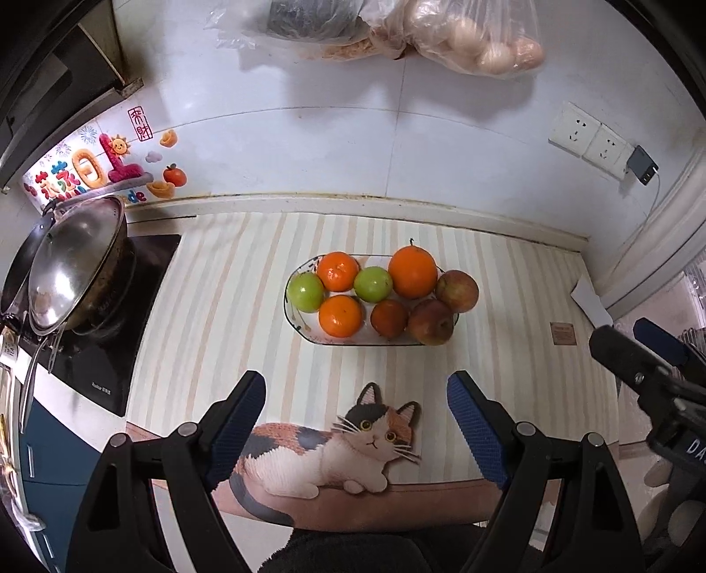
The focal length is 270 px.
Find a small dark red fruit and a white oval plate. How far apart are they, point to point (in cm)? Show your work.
Small dark red fruit: at (389, 316), depth: about 37.4 cm
White oval plate: at (294, 318), depth: about 40.5 cm
Difference in the image plane: about 14.0 cm
Depth difference = 40.5 - 37.4 = 3.1 cm
Total distance = sqrt(difference in the image plane^2 + depth difference^2) = sqrt(14.0^2 + 3.1^2) = 14.3 cm
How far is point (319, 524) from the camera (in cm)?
28.3
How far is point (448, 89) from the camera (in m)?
0.288
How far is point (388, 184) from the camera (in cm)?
47.4
